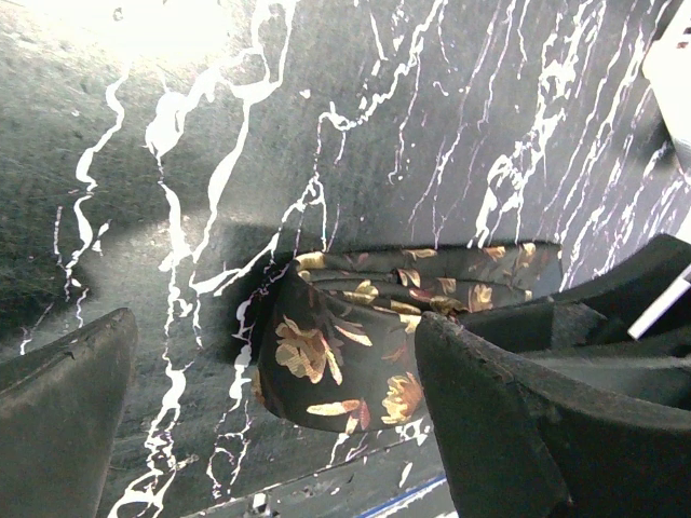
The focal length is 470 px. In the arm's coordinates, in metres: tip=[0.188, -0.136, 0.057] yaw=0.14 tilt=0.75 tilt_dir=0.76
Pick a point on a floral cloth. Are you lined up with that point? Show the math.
Floral cloth: pixel (336, 382)
Spot straight below the gripper: (204, 266)
Error right in the picture ≈ 0.028 m
Error up in the picture ≈ -0.038 m
Picture right, in the arm's axes = (cos(yaw), sin(yaw)) = (cos(0.14), sin(0.14)) = (0.990, 0.140)
Picture up, in the arm's axes = (-sin(yaw), cos(yaw)) = (-0.140, 0.990)
Move = error right × picture right + error up × picture up = 0.028 × (0.990, 0.140) + (-0.038) × (-0.140, 0.990) = (0.033, -0.034) m
Goal = tip + move = (0.188, -0.136) + (0.033, -0.034) = (0.221, -0.170) m
Length of the move = √(0.033² + (-0.034)²) = 0.047 m
Lined up (within 0.02 m)? 0.047 ≥ 0.02, so no
